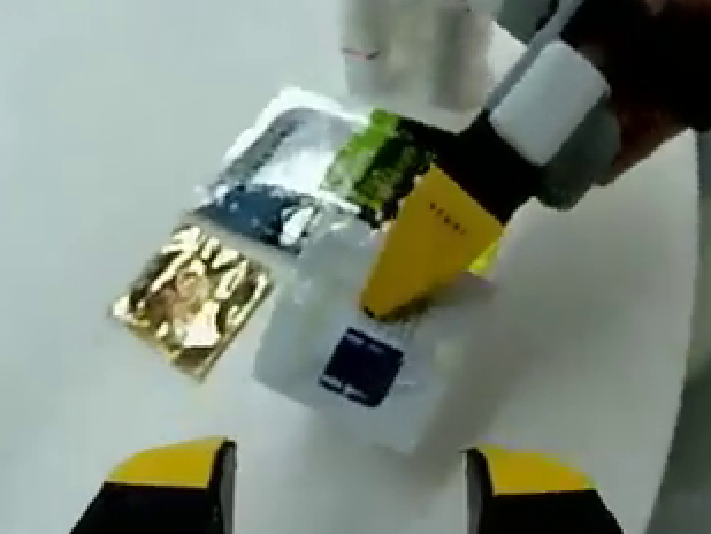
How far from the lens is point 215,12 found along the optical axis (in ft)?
1.263

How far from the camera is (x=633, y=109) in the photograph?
0.134 meters

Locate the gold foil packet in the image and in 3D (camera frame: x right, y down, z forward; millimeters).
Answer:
(192, 295), at (-79, 15, 228)

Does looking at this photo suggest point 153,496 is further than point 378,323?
No

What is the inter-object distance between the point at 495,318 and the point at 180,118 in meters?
0.234

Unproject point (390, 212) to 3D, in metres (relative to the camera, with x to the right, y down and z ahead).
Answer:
(0.018, -0.028, 0.249)

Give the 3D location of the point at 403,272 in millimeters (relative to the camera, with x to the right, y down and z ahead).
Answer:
(14, 2, 146)

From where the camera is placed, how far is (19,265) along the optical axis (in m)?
0.237

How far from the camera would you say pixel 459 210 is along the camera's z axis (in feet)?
0.442

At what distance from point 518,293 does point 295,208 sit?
12.1cm

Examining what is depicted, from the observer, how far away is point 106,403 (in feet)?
0.644

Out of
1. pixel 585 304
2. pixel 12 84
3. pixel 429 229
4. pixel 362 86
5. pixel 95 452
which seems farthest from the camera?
pixel 12 84

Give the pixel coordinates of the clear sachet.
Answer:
(367, 360)

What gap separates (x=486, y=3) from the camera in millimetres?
173

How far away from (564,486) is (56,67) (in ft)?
1.524

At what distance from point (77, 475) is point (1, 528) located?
5.3cm

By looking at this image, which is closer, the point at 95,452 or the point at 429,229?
the point at 429,229

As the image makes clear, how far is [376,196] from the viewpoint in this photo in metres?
0.254

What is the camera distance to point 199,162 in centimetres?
27.8
